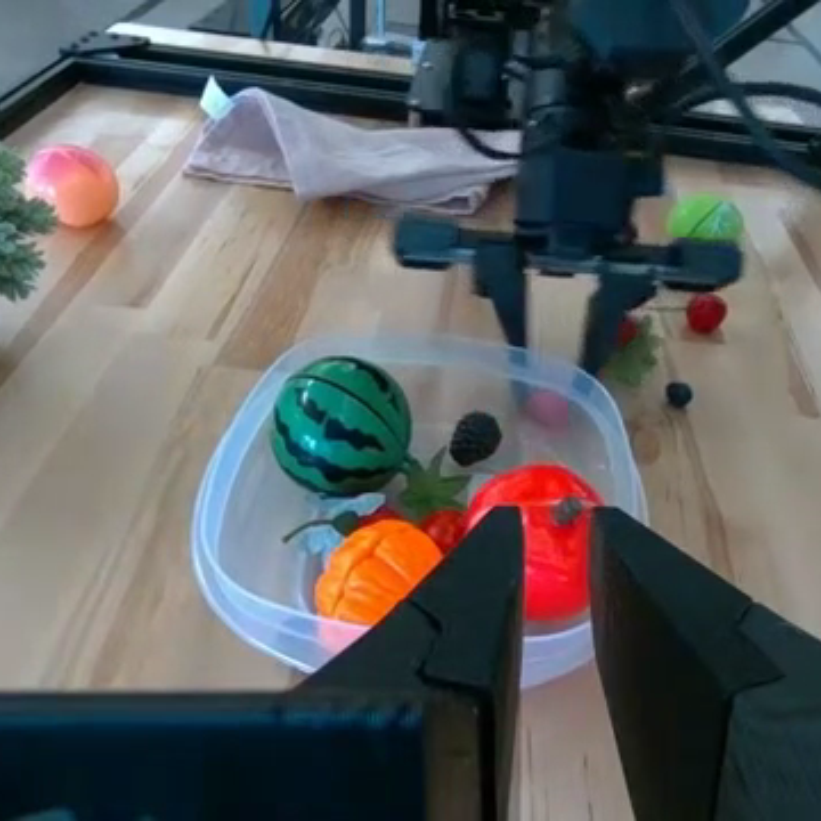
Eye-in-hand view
From this camera angle, which side of the red ball at (553, 507) should you avoid searching to find the orange ball at (377, 573): left or right?
Right

Between the dark berry at (477, 434) and the striped green ball at (340, 423), which has the smaller pixel column number, counting from the image's left edge: the dark berry at (477, 434) or the striped green ball at (340, 423)?
The striped green ball

Picture a shutter sliding up over the image from the bottom. Which gets covered first: the striped green ball at (340, 423) or the orange ball at (377, 573)?
The orange ball

